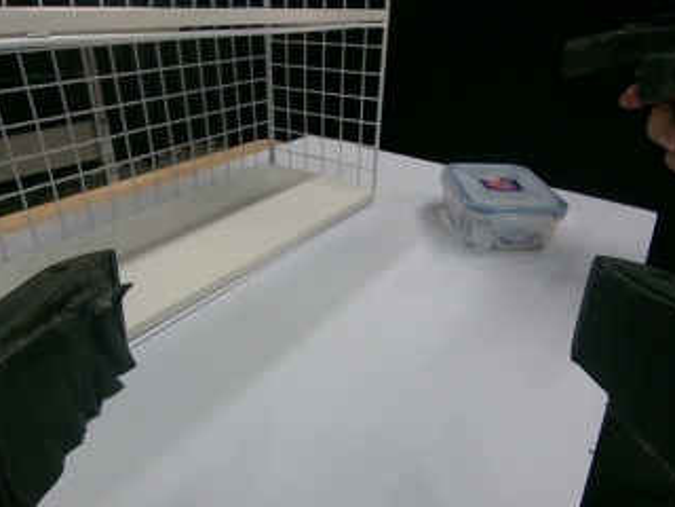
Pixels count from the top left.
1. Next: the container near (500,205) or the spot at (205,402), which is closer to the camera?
the spot at (205,402)
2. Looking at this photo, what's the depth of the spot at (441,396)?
about 27.9 cm
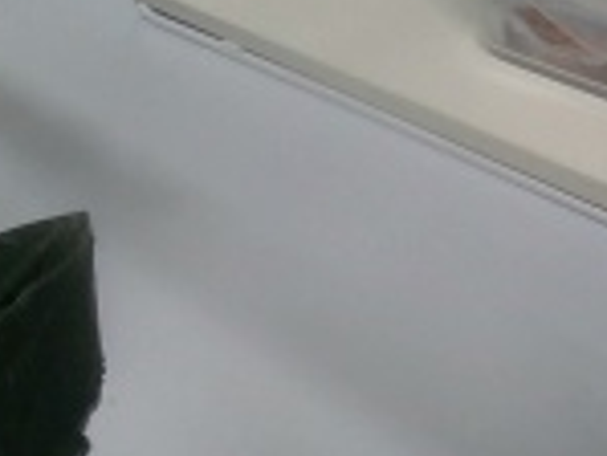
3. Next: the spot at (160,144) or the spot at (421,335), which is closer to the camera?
the spot at (421,335)
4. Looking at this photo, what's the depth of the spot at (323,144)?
about 27.7 cm
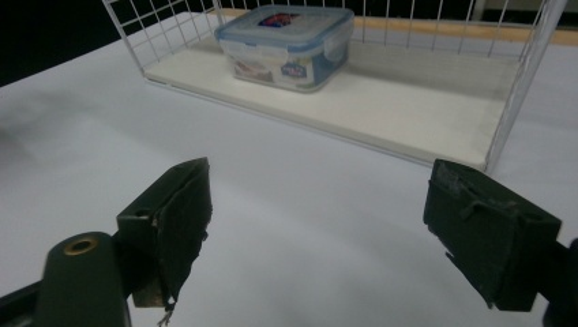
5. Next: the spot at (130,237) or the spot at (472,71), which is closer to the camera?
the spot at (130,237)
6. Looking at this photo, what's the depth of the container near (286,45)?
about 24.6 cm
